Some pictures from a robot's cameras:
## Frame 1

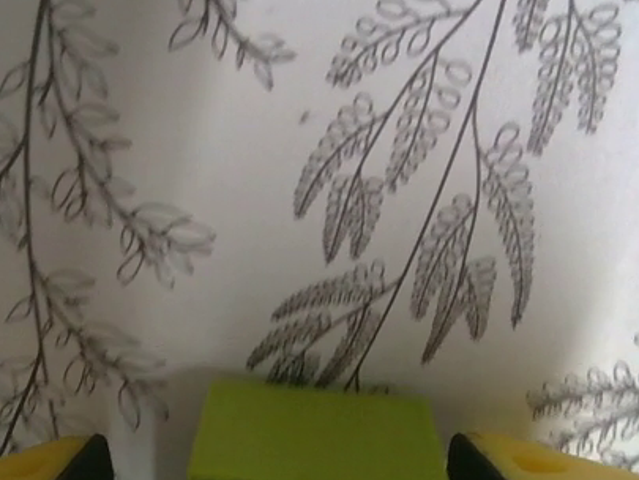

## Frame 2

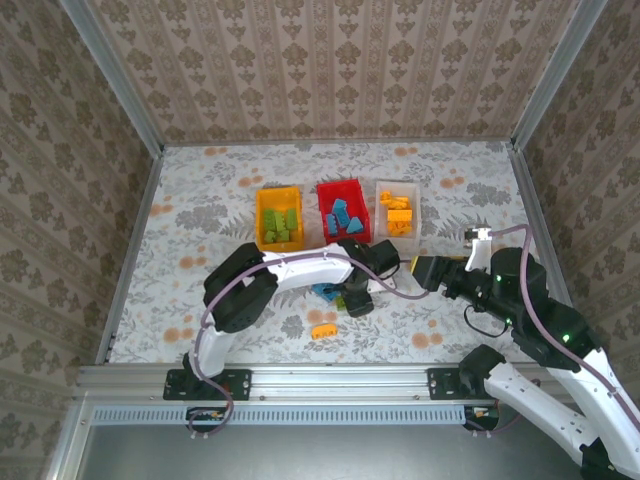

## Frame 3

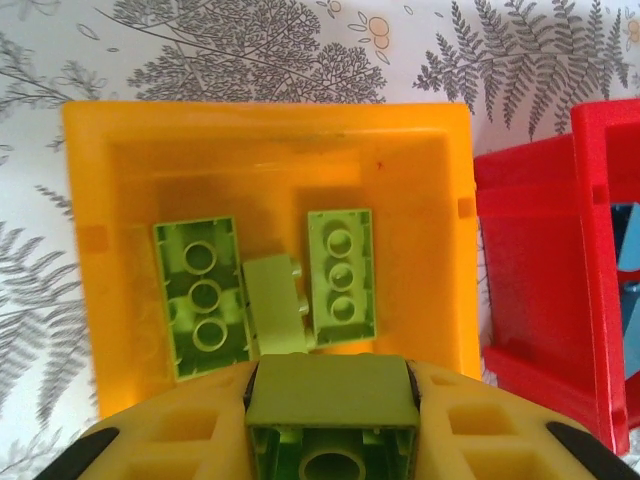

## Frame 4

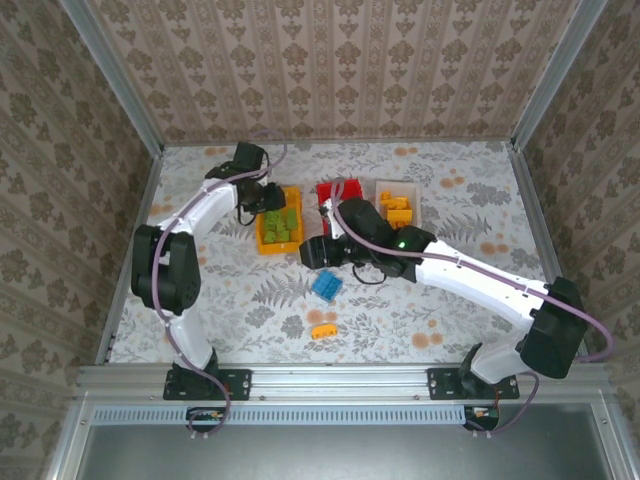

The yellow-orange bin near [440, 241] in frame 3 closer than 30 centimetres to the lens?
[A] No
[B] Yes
[B] Yes
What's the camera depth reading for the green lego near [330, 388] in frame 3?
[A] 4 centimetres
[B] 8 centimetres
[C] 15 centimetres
[B] 8 centimetres
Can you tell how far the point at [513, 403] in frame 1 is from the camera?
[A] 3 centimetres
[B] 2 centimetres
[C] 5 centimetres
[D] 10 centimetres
[D] 10 centimetres
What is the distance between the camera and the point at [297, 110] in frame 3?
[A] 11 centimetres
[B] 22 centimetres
[A] 11 centimetres
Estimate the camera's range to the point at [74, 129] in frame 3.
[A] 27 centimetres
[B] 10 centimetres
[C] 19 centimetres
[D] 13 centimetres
[B] 10 centimetres
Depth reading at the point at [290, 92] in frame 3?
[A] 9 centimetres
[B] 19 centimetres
[B] 19 centimetres
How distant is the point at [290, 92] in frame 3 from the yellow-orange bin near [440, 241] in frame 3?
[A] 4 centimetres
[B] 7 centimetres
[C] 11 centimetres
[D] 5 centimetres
[C] 11 centimetres
